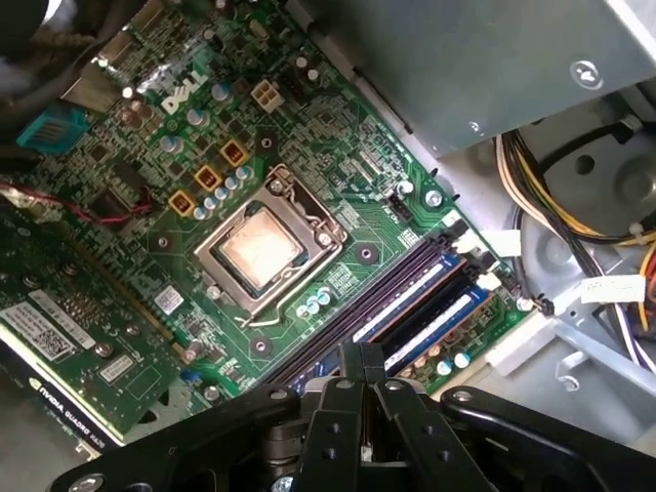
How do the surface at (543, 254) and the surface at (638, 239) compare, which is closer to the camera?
the surface at (638, 239)
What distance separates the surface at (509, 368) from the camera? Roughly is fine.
219 millimetres
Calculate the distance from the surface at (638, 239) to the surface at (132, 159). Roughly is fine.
247 millimetres
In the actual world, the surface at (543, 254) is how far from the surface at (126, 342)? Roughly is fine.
214 millimetres
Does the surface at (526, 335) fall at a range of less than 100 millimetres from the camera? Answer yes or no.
no
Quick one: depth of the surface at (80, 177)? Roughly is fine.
209 millimetres
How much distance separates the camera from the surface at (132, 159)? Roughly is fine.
206 millimetres
